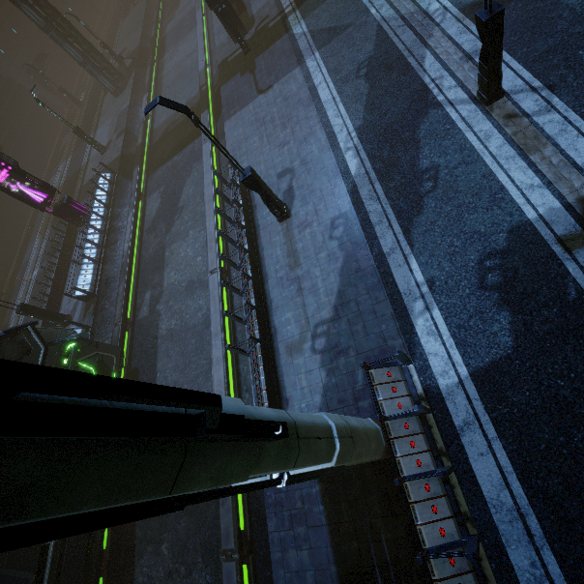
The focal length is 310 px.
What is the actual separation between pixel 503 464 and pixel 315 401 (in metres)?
4.44

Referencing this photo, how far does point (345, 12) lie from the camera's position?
51.4ft

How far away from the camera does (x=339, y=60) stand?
14.4 m

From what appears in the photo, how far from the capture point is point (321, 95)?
14093mm

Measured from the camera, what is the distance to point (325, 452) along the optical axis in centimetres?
426

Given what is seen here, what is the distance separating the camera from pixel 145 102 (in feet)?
89.1

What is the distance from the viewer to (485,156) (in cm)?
901

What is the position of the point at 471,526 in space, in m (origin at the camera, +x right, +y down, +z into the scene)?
(3.60, 4.71, 6.15)

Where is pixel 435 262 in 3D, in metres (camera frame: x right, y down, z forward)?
(3.97, -0.81, 8.57)

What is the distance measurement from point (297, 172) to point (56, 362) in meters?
12.0

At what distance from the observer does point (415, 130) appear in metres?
10.7

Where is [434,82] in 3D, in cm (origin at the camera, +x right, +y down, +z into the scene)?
(503, -739, 1103)

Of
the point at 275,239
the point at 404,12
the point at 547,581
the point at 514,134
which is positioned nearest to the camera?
the point at 547,581

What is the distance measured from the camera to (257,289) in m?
11.0

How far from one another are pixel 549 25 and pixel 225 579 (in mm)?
18905

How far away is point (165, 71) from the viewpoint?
29.8 m

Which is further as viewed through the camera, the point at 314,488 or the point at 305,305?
the point at 305,305

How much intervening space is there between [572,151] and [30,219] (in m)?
40.0

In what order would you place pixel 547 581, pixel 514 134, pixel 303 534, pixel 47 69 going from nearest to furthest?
pixel 547 581 → pixel 303 534 → pixel 514 134 → pixel 47 69

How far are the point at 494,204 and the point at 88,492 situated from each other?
32.7 ft

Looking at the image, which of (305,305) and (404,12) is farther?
(404,12)

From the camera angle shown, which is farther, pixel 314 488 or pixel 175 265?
pixel 175 265

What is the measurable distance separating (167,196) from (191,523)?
17744 millimetres
